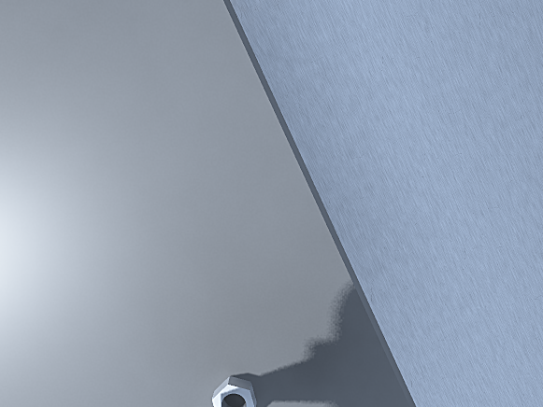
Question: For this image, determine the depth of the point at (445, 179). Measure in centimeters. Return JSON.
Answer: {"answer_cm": 96}

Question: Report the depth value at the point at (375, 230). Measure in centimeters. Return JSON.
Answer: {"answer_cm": 98}

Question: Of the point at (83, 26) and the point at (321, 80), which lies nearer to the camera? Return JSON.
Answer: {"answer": "point at (83, 26)"}

